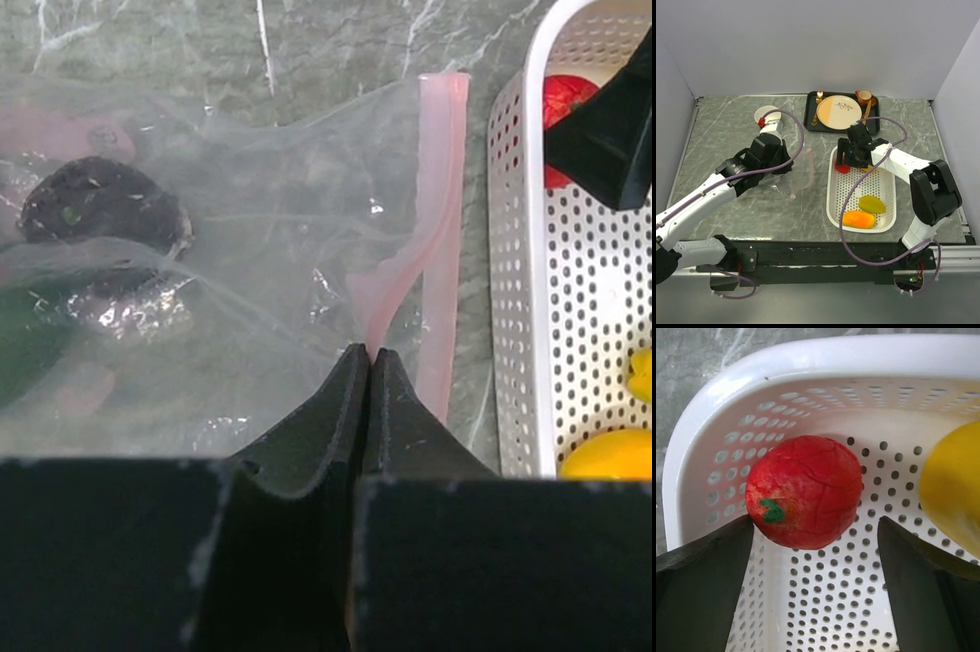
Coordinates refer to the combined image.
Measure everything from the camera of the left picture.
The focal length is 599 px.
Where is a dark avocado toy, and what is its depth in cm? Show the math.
Pixel: (101, 208)
Opposite edges: (104, 236), (112, 160)
Apparent size = √((112 − 104)² + (236 − 160)²) = 76 px
Real size ≈ 3.9 cm
Distance from the camera = focal length × real size / apparent size = 599 × 3.9 / 76 = 30.7 cm
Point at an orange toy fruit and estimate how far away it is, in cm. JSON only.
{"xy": [646, 464], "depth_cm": 37.1}
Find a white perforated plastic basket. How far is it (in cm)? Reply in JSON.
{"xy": [512, 273], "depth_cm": 33.4}
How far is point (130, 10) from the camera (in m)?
0.307
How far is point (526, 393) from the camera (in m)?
0.323
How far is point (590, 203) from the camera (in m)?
0.414
